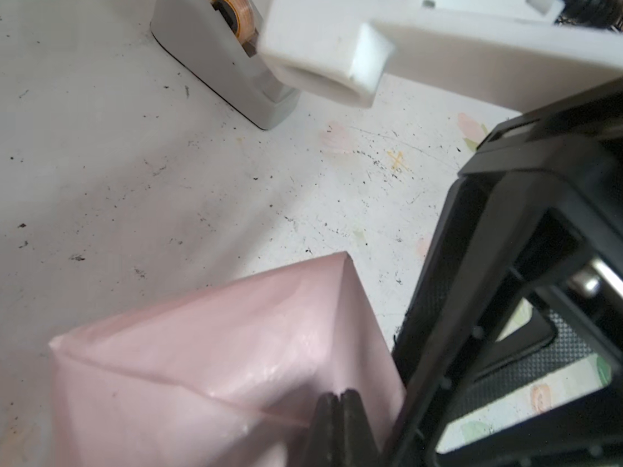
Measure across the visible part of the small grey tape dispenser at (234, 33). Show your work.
Real size ≈ 6.6 cm
Edges: (197, 77), (256, 8)
Size in pixels = √((256 − 197)² + (77 − 8)²) = 91 px
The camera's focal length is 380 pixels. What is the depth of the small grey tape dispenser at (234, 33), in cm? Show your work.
Depth = focal length × real size / size in pixels = 380 × 6.6 / 91 = 27.6 cm
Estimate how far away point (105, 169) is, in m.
0.23
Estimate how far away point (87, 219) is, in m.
0.21
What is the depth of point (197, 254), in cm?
23.1
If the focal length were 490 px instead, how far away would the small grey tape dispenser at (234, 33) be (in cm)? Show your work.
Depth = focal length × real size / size in pixels = 490 × 6.6 / 91 = 35.5 cm
